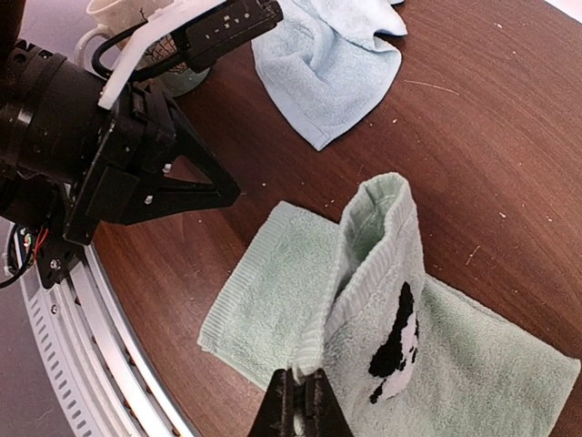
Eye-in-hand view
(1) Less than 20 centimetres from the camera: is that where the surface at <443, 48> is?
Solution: no
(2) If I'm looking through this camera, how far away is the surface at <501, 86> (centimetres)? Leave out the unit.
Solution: 24.9
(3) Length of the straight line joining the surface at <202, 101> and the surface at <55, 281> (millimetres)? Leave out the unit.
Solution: 251
